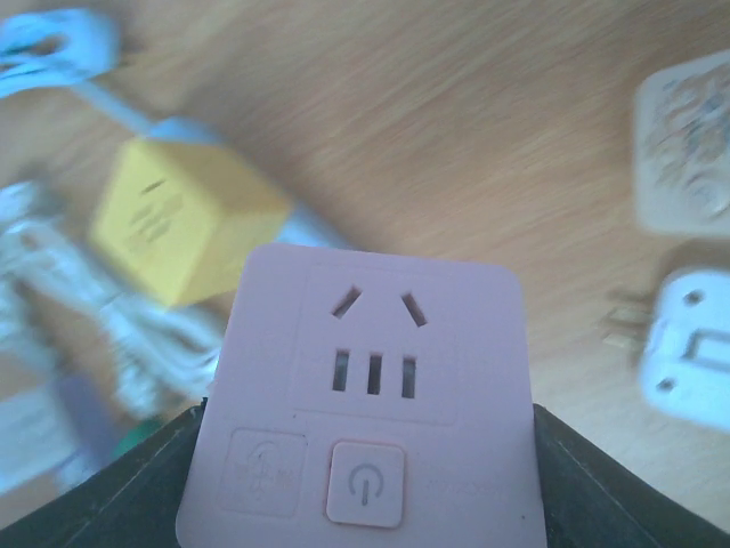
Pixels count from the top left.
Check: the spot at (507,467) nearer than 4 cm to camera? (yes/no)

no

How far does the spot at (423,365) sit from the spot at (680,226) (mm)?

I get 173 mm.

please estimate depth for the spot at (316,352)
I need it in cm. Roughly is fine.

That's 8 cm.

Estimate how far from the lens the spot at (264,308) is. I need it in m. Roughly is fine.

The depth is 0.09 m.

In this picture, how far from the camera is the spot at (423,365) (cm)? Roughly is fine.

It's 8 cm away.

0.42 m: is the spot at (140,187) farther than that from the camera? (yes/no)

no

